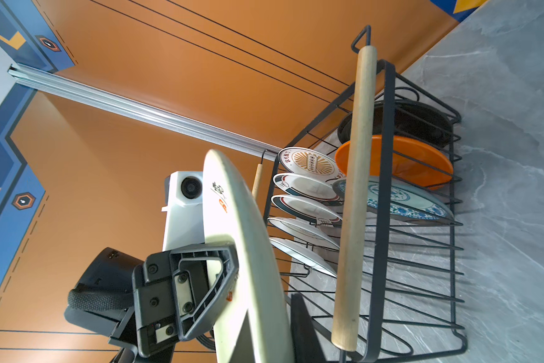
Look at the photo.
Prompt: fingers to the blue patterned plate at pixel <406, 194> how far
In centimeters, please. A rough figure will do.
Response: 20 centimeters.

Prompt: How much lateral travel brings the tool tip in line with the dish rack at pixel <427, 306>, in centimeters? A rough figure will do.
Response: 20 centimeters right.

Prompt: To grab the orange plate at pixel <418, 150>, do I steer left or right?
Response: Right.

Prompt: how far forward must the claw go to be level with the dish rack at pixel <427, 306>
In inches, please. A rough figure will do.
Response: 5 inches.

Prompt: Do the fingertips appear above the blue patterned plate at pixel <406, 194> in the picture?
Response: No.

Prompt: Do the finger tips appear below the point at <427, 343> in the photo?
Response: No.

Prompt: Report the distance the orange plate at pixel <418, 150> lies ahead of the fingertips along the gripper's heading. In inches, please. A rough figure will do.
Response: 7 inches.

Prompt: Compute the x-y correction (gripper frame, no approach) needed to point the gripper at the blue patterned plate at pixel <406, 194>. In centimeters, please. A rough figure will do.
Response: 14 centimeters right; 3 centimeters down.

